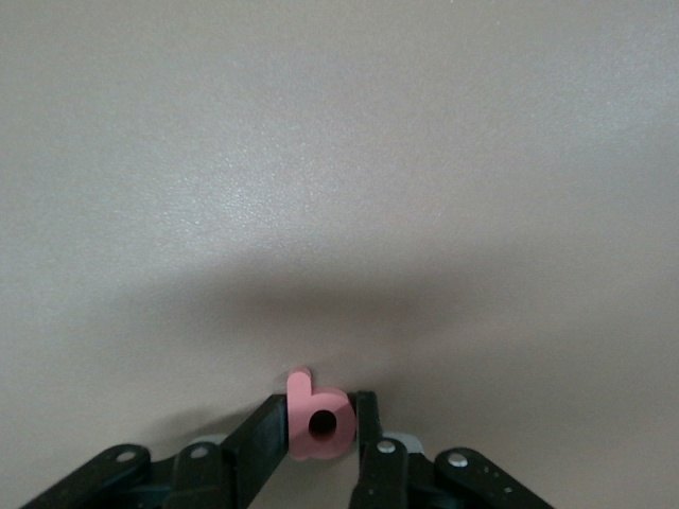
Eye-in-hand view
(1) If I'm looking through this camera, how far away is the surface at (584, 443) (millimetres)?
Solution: It's about 168 millimetres away.
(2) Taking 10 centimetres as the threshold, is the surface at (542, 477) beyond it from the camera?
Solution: Yep.
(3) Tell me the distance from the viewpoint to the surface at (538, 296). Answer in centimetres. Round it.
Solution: Somewhere near 16 centimetres.
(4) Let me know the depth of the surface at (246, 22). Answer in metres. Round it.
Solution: Somewhere near 0.15 metres.
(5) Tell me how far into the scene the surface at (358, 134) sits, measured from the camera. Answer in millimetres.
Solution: That's 155 millimetres.
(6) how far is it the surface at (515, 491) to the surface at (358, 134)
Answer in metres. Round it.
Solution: They're about 0.12 metres apart.
